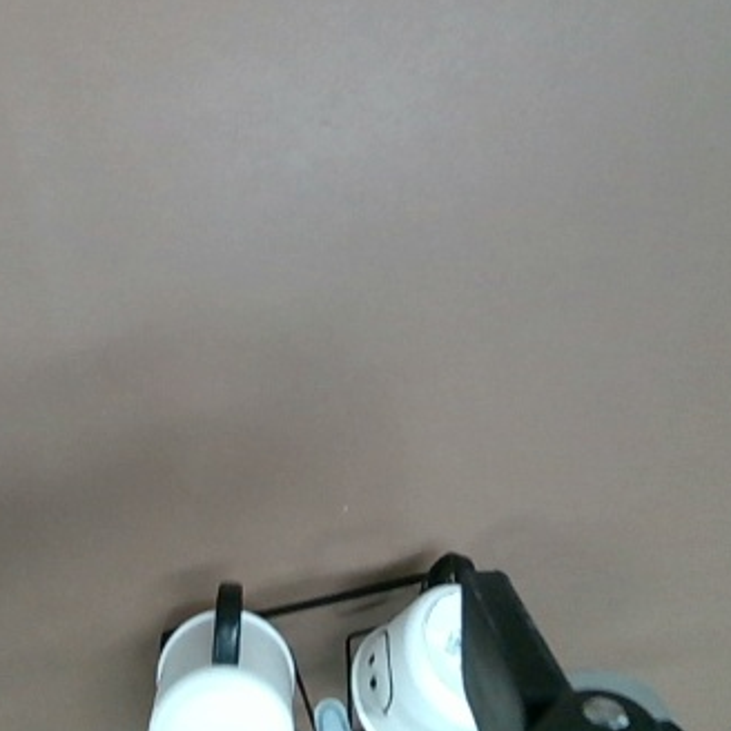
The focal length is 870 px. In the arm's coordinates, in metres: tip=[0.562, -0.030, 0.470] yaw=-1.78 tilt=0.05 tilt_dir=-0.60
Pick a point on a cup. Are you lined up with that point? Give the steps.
Cup: pixel (223, 718)
Spot straight below the gripper: (233, 314)
Error right in the image ≈ -0.009 m
Error up in the image ≈ -0.221 m
Image right, in the arm's axes = (cos(yaw), sin(yaw)) = (cos(-1.78), sin(-1.78)) = (-0.208, -0.978)
Image up, in the arm's axes = (-sin(yaw), cos(yaw)) = (0.978, -0.208)
Move = error right * image right + error up * image up = -0.009 * (-0.208, -0.978) + (-0.221) * (0.978, -0.208) = (-0.214, 0.055) m
Goal = tip + move = (0.562, -0.030) + (-0.214, 0.055) = (0.348, 0.025) m
Distance to move = sqrt((-0.214)^2 + 0.055^2) = 0.221 m
Lined up (within 0.02 m)? 0.221 >= 0.02, so no
